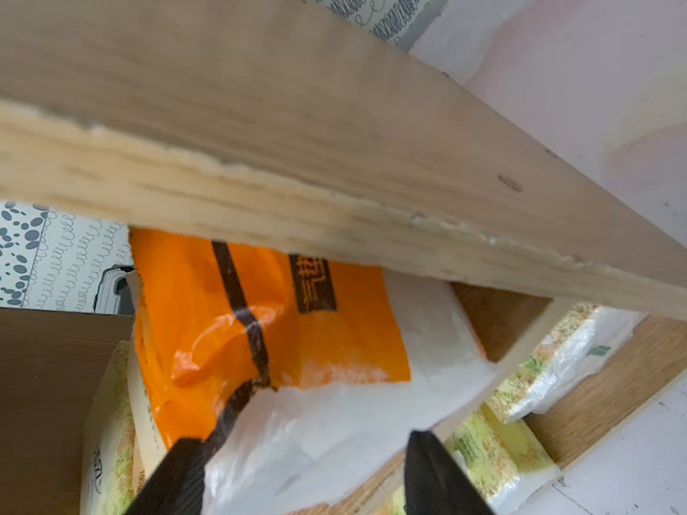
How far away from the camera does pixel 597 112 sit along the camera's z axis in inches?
11.24

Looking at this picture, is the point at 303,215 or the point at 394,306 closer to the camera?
the point at 303,215

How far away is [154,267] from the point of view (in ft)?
0.414

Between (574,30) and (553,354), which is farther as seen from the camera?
(574,30)

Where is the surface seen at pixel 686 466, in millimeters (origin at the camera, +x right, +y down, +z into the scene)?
(164, 92, 242)

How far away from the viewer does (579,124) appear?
294mm

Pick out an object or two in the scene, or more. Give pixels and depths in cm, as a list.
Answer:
- orange tissue box (249, 327): 10.9 cm

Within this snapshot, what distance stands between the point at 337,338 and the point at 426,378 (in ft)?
0.083

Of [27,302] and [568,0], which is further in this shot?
[27,302]

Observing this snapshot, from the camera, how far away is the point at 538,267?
3.98 inches

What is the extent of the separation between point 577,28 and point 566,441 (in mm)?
242

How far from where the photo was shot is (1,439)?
0.287 meters

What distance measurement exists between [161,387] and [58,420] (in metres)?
0.262

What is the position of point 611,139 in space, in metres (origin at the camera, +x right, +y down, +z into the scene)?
(0.161, -0.069, 0.278)

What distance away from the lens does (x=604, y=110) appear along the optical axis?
282mm

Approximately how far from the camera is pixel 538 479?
25.4 centimetres

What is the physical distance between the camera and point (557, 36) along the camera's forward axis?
309 millimetres

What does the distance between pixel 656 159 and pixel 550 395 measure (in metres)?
0.137
